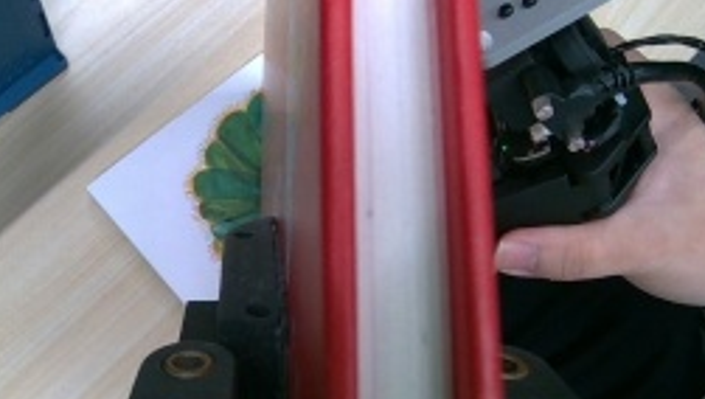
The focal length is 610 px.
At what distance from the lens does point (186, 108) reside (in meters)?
0.30

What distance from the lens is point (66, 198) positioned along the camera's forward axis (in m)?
0.28

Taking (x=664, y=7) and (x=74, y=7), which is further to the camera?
(x=664, y=7)

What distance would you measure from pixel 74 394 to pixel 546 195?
220mm

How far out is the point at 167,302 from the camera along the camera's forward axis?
0.935 ft

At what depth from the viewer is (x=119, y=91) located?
29.5 centimetres

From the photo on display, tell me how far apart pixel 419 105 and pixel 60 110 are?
0.882 ft

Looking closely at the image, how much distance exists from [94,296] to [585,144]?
21.6 cm

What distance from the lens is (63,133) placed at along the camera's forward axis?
283 mm

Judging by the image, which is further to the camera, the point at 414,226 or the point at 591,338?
the point at 591,338

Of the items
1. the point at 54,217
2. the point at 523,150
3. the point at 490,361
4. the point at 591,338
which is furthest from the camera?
the point at 591,338

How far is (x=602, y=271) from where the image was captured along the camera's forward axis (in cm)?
23.8

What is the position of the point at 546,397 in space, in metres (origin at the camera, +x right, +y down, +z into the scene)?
(0.022, 0.023, 0.074)

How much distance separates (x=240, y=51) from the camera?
0.32 meters

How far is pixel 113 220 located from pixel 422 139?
0.24 m

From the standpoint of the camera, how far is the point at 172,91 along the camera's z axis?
0.30 metres

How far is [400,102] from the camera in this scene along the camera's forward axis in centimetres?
6.2

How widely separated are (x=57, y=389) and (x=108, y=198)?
9.3 centimetres

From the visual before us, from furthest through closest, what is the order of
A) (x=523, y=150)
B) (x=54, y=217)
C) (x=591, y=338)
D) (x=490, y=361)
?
(x=591, y=338) > (x=54, y=217) > (x=523, y=150) > (x=490, y=361)

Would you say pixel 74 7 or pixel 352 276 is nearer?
pixel 352 276

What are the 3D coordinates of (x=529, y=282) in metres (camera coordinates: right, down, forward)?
(0.103, 0.050, 0.377)

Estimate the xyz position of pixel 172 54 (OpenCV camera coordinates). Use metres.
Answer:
(-0.092, -0.074, 0.307)

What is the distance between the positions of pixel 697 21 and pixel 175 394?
0.43 meters
